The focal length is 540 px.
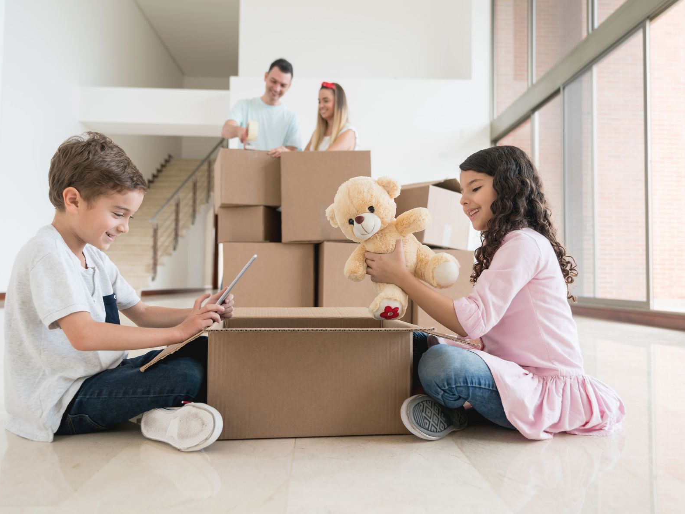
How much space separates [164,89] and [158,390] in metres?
6.31

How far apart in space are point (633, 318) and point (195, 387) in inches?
140

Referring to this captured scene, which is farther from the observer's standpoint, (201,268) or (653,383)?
(201,268)

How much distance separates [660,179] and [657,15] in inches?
42.0

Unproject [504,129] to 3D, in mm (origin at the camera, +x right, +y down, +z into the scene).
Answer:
(1811, -1422, 6093)

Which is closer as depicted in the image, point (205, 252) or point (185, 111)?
point (185, 111)

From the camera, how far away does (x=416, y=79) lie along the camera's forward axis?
6.72 meters

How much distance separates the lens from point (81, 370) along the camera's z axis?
3.53 ft

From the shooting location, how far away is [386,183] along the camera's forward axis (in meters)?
1.20

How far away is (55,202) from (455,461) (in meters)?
0.93

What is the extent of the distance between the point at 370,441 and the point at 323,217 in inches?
52.1

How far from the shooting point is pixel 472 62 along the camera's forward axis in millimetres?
6522

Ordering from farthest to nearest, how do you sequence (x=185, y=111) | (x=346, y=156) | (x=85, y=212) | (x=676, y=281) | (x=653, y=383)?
(x=185, y=111) → (x=676, y=281) → (x=346, y=156) → (x=653, y=383) → (x=85, y=212)

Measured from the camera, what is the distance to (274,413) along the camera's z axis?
3.58ft

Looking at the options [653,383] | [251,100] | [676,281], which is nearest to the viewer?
[653,383]

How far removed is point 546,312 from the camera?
1.13 metres

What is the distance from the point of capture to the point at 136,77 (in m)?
8.82

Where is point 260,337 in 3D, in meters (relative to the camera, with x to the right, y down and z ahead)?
(-0.16, 0.16, 1.08)

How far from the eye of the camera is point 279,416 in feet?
3.59

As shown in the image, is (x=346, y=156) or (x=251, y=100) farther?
(x=251, y=100)

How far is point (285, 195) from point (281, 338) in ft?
4.16

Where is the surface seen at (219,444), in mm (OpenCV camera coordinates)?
(-238, 362, 1047)

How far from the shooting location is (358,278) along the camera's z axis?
3.92 feet
